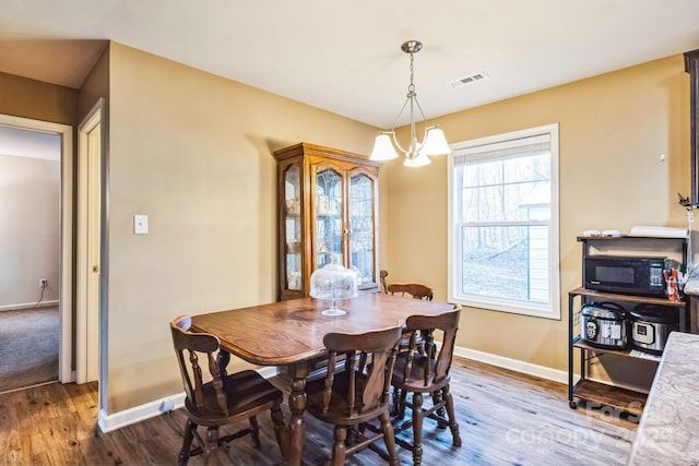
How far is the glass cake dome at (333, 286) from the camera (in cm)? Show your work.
Edge pixels: (333, 263), (333, 316)
True size ~ 31.8 cm
Size in pixels = 316 - 263 = 53 px
Focal length ~ 370 px
Depth = focal length * true size / size in pixels = 370 * 31.8 / 53 = 222.0 cm
